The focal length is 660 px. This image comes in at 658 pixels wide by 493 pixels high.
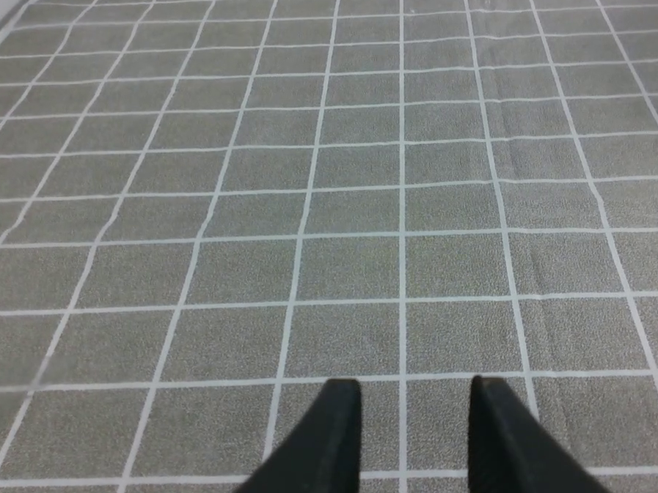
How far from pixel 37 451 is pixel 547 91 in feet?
1.075

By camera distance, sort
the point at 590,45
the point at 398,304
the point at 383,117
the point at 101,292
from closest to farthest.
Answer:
the point at 398,304 < the point at 101,292 < the point at 383,117 < the point at 590,45

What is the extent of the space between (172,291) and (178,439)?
0.253 ft

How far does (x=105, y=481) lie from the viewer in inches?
9.56

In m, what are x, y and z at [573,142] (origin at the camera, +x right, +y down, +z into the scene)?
(0.135, -0.058, 0.358)

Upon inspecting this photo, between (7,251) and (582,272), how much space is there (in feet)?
0.898

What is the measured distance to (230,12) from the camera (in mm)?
520

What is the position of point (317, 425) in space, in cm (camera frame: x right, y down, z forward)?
(-0.2, 2.6, 9.5)

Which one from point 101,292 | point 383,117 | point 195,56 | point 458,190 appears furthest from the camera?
point 195,56

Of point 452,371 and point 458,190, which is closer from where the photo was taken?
point 452,371

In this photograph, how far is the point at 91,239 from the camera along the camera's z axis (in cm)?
33.9

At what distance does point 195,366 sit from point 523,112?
0.783ft

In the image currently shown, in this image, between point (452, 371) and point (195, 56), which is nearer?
point (452, 371)

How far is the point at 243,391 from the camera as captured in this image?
0.865 feet

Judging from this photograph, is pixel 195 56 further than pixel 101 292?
Yes

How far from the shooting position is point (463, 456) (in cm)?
23.2

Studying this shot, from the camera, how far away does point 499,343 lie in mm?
265

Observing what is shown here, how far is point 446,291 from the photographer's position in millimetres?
288

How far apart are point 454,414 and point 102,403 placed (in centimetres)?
13.6

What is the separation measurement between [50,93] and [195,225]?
18.3 centimetres

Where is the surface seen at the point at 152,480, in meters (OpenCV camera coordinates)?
(-0.062, 0.083, 0.241)

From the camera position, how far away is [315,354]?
27.2cm

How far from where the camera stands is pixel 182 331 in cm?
28.9
